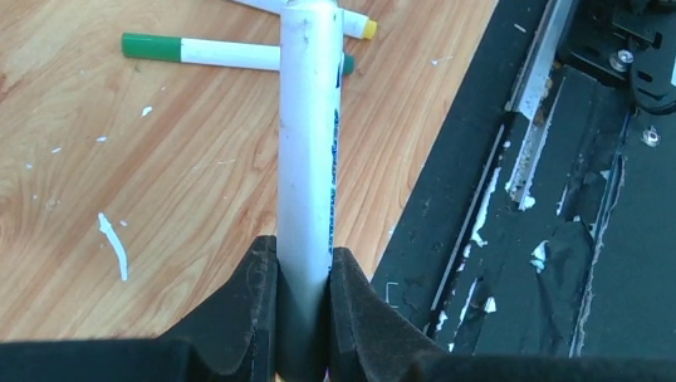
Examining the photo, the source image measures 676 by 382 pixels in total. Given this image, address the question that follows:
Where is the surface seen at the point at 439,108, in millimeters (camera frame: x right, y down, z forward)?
(56, -46, 306)

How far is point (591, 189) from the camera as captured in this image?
30.2 centimetres

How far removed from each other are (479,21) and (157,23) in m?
0.19

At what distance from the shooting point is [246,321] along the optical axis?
0.09m

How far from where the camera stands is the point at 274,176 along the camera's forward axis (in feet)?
0.88

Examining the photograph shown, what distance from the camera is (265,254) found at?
0.13m

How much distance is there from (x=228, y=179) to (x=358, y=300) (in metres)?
0.17

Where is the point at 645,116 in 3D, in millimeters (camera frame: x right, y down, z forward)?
(181, -44, 329)

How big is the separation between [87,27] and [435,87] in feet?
0.63

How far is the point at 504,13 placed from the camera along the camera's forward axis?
35.4cm

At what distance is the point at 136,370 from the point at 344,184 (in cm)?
24.1

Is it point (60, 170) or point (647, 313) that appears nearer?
point (60, 170)

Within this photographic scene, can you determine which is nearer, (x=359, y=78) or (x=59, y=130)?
(x=59, y=130)

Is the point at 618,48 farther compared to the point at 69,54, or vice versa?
the point at 618,48

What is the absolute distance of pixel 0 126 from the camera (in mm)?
247

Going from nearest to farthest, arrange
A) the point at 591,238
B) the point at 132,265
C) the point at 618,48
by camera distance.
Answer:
1. the point at 132,265
2. the point at 591,238
3. the point at 618,48

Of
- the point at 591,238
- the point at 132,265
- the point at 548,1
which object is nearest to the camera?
the point at 132,265

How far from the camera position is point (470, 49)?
329 millimetres

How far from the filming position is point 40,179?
0.791 feet

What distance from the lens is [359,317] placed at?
0.09m

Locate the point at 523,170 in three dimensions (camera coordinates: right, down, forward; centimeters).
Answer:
(10.0, -1.1, 30.0)

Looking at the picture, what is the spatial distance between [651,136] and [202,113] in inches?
10.04

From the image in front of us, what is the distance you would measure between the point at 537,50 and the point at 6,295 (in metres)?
0.32
